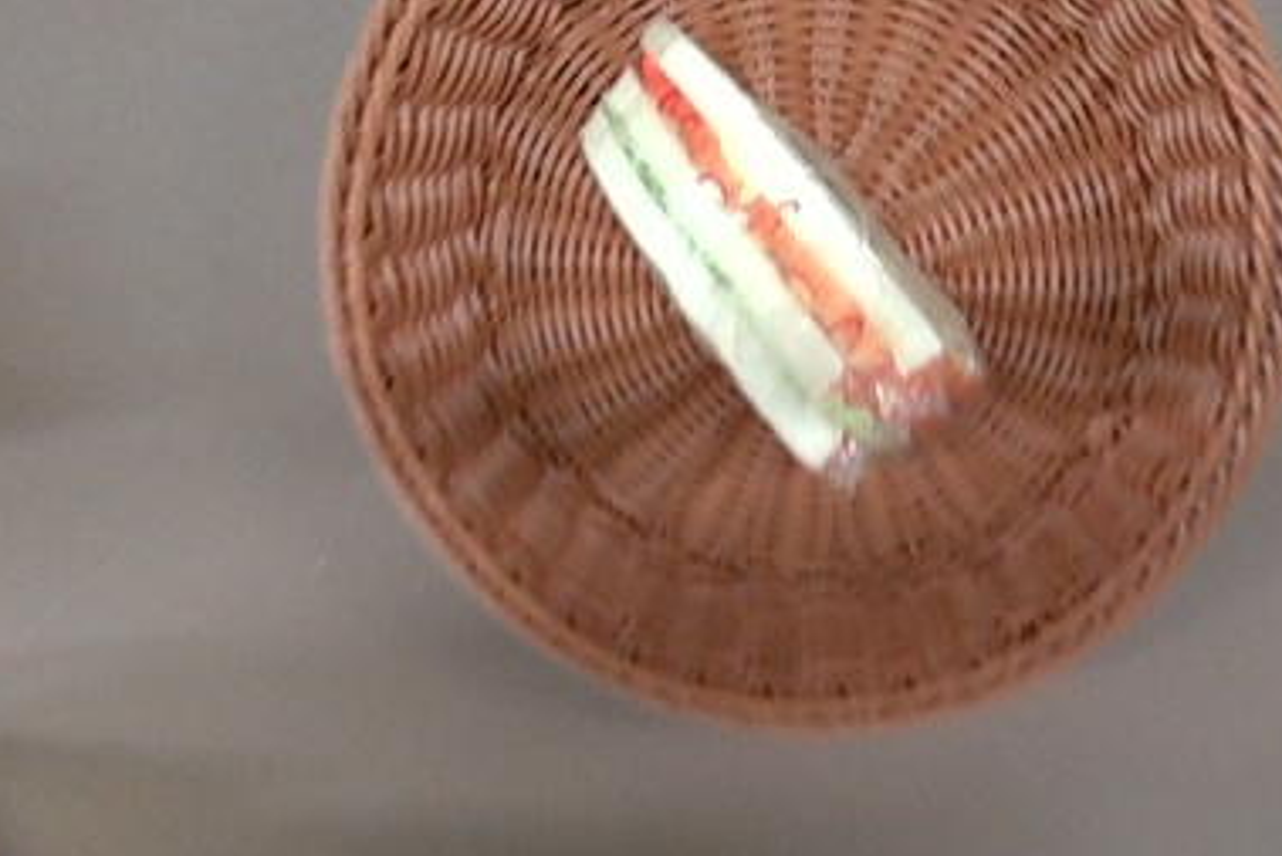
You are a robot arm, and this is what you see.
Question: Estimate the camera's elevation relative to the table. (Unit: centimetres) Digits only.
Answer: 45

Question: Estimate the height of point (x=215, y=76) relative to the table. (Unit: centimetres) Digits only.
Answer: 0

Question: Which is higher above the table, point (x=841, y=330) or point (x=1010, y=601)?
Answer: point (x=841, y=330)

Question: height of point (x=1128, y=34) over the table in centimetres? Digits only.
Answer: 3

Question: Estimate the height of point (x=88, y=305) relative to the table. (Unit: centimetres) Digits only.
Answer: 0

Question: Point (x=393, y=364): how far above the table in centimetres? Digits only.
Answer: 5

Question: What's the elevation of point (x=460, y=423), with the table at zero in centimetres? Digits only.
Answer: 3

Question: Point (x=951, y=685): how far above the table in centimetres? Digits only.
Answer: 6

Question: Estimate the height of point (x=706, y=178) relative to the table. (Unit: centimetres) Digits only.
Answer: 8

